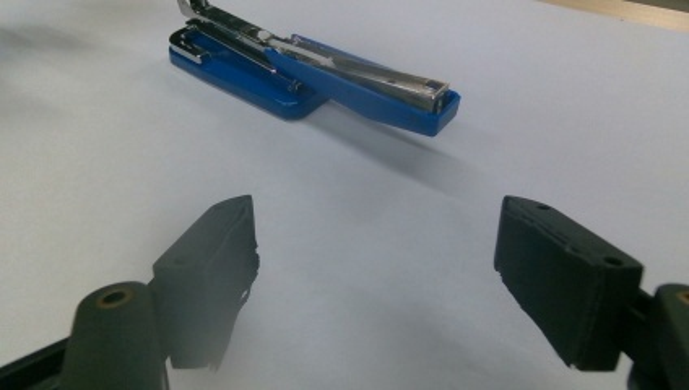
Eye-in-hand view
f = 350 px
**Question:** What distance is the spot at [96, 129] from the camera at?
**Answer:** 21 cm.

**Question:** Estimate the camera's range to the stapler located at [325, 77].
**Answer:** 19 cm.

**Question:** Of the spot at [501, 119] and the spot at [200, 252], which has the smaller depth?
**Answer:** The spot at [200, 252].

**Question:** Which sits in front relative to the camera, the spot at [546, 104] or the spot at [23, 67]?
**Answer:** The spot at [546, 104].

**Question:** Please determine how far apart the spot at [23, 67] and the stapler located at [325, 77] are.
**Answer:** 25 cm.

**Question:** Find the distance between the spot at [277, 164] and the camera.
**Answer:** 19 cm.

